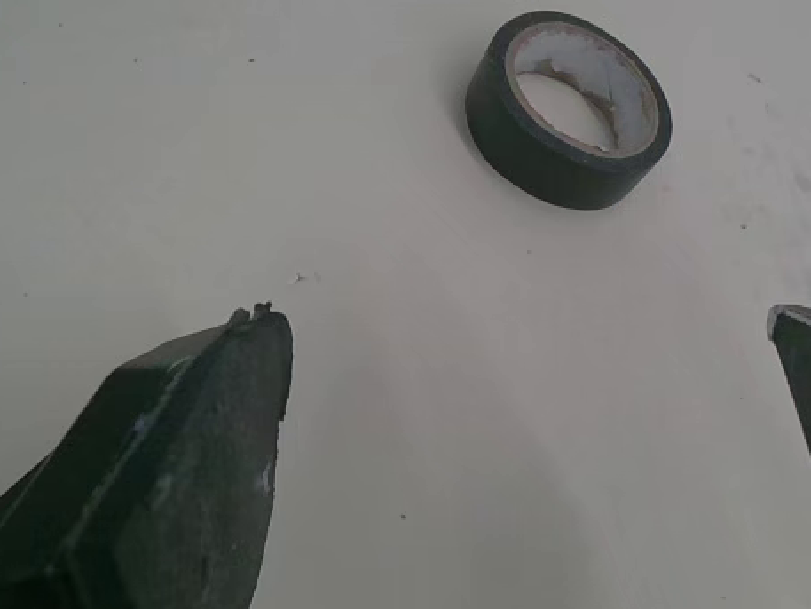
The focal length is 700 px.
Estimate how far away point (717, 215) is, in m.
0.198
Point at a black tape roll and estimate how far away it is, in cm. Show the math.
Location: (565, 171)
Opposite edges: (478, 67), (659, 158)
Apparent size = √((659 - 478)² + (158 - 67)²) = 203 px
Real size ≈ 5.0 cm
Depth = focal length × real size / apparent size = 700 × 5.0 / 203 = 17.2 cm
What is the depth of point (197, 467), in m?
0.065
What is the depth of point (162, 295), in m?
0.124
